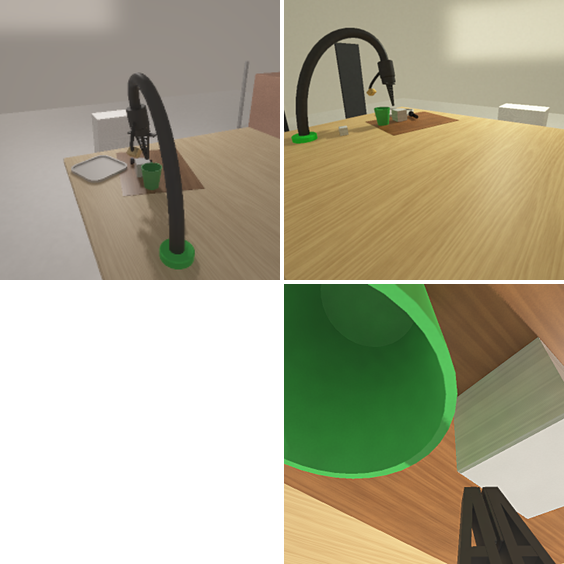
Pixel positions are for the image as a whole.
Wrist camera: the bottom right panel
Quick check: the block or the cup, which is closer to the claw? The block.
